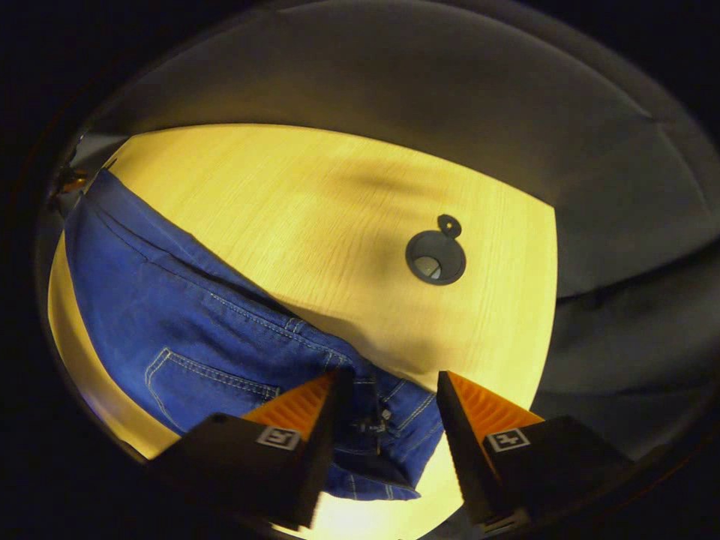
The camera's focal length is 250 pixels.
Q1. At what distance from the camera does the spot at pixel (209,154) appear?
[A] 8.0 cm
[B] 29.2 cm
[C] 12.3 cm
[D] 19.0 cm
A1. B

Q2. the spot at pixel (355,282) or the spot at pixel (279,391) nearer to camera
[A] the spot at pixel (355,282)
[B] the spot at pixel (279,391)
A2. B

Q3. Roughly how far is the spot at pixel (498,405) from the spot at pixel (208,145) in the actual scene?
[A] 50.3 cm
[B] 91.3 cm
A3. A

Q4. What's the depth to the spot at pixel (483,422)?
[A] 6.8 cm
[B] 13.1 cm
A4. A

